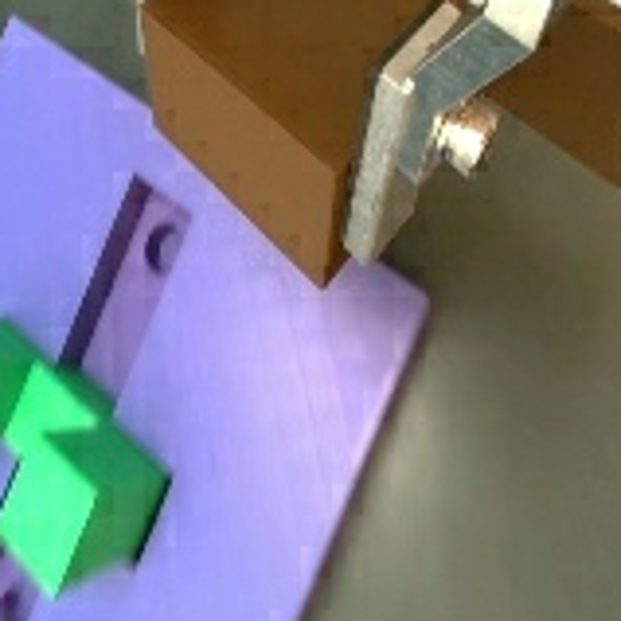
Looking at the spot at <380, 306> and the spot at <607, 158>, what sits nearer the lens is the spot at <607, 158>.
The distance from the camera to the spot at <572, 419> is 27.7cm.
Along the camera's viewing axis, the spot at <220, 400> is 25.1cm out.
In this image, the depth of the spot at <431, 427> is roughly 28.7cm.
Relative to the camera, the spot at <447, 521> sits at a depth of 28.3cm.
